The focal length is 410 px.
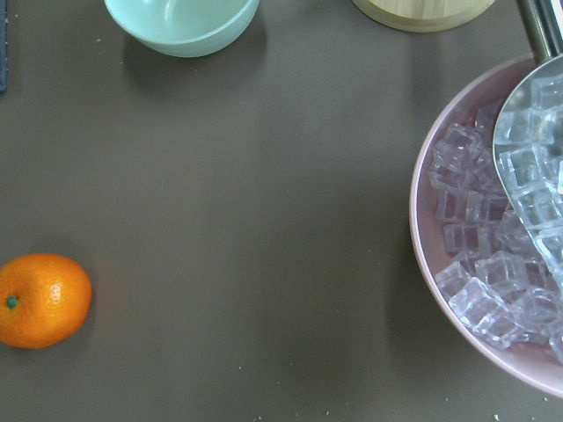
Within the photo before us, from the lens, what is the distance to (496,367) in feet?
0.990

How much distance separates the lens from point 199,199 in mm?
351

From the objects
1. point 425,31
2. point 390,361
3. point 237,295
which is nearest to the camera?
point 390,361

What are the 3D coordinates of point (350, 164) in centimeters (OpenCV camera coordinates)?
(5.7, -3.8, 34.3)

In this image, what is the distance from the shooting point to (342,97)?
1.164 ft

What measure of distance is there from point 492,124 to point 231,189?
203 millimetres

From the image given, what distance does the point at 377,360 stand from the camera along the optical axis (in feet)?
1.021

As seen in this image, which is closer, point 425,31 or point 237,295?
point 237,295

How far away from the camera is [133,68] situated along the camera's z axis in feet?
1.255

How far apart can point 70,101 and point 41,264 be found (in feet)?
0.535

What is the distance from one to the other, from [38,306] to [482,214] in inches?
12.69

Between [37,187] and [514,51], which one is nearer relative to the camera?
[514,51]

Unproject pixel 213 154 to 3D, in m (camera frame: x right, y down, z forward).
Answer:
(-0.061, -0.049, 0.357)

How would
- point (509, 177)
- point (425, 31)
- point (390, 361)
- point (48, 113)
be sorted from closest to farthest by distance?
1. point (509, 177)
2. point (390, 361)
3. point (425, 31)
4. point (48, 113)

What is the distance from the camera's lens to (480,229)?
11.10 inches

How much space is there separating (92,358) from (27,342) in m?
0.055

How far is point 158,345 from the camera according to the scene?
1.088 feet

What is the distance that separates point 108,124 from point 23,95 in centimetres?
9.6

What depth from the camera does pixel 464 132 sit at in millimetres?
271

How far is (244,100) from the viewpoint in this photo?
364 millimetres

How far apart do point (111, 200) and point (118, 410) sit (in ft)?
0.571

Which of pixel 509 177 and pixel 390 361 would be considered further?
pixel 390 361

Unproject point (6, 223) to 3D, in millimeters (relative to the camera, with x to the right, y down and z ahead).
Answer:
(-249, 13, 366)
